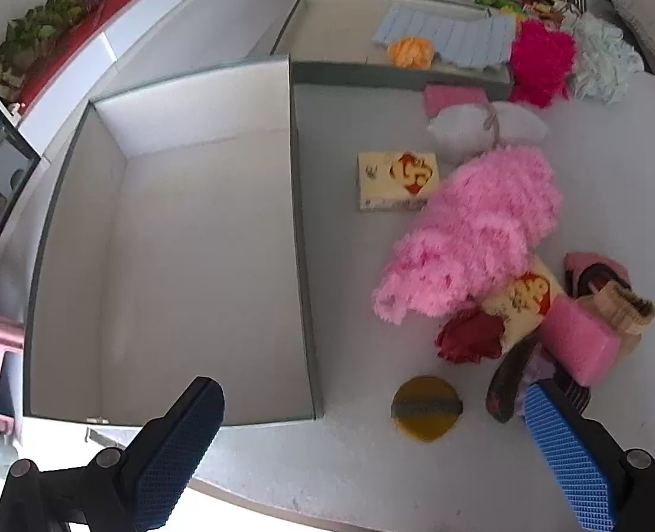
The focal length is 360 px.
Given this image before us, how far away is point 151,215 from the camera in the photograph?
0.322 m

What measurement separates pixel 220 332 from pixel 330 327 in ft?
0.284

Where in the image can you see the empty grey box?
(202,256)

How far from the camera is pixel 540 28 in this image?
0.326 metres

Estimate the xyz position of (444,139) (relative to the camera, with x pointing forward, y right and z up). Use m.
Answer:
(0.307, 0.105, 0.116)

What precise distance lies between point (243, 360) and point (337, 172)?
0.612 ft

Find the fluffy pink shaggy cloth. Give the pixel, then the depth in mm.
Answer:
[470, 238], 231 mm

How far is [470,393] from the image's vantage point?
24.9 cm

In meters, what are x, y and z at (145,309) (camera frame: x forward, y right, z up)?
(0.285, -0.158, -0.036)

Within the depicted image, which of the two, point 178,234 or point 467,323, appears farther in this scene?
point 178,234

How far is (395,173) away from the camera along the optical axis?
307 mm

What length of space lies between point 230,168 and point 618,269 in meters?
0.382

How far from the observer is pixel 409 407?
242 millimetres

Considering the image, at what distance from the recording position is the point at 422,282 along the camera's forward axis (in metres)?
0.236

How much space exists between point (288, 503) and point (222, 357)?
0.121 meters

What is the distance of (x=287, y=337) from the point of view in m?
0.274

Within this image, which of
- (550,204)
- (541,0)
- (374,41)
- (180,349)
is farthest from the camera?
(541,0)

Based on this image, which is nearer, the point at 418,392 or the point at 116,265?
the point at 418,392

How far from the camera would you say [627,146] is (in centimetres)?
34.2
